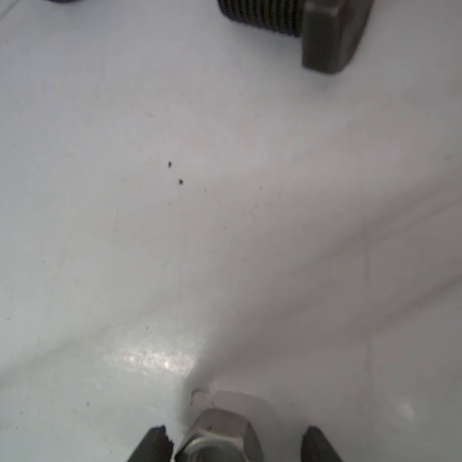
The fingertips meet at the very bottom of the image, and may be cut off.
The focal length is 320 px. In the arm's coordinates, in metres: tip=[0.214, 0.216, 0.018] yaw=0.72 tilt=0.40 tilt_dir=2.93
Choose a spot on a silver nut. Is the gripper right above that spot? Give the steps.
Silver nut: pixel (219, 458)
Going straight down, the gripper lands at: (227, 444)
Gap right in the image ≈ -0.004 m
Gap up in the image ≈ -0.008 m
Image right, in the arm's axes = (cos(yaw), sin(yaw)) = (cos(0.72), sin(0.72)) = (0.752, 0.659)
Image up, in the arm's axes = (-sin(yaw), cos(yaw)) = (-0.659, 0.752)
Move = gap right × image right + gap up × image up = -0.004 × (0.752, 0.659) + (-0.008) × (-0.659, 0.752) = (0.002, -0.009) m
New position = tip + move = (0.214, 0.216) + (0.002, -0.009) = (0.216, 0.207) m
Length of the move = √(0.002² + (-0.009)²) = 0.009 m
Lined up (within 0.02 m)? 0.009 < 0.02, so yes
